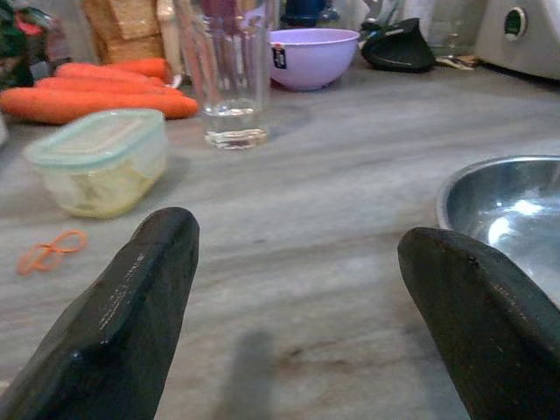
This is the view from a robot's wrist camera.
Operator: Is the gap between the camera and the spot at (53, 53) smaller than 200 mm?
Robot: No.
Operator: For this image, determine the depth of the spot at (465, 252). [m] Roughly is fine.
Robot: Looks like 0.08 m.
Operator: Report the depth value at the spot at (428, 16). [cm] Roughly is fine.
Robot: Looks like 56 cm.
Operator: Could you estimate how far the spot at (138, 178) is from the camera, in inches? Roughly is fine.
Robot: Close to 9 in.
